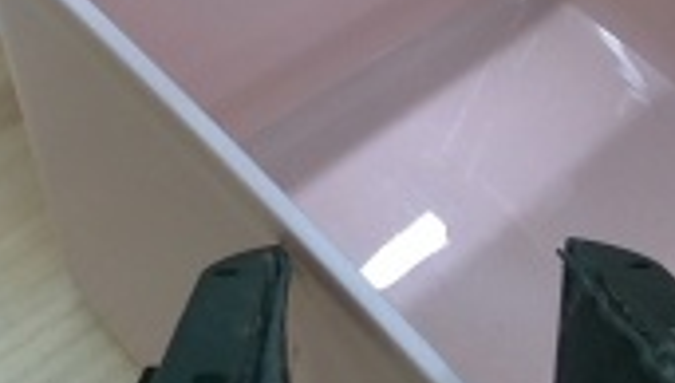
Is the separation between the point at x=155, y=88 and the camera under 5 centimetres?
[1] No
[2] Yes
[1] No
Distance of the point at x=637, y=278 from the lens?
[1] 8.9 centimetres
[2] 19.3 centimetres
[1] 8.9 centimetres
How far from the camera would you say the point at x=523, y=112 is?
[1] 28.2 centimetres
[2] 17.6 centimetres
[1] 28.2 centimetres
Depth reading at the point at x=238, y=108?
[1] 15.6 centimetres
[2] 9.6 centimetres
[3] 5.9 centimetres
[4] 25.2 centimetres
[4] 25.2 centimetres
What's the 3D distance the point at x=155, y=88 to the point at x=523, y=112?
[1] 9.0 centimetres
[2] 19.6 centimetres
[2] 19.6 centimetres
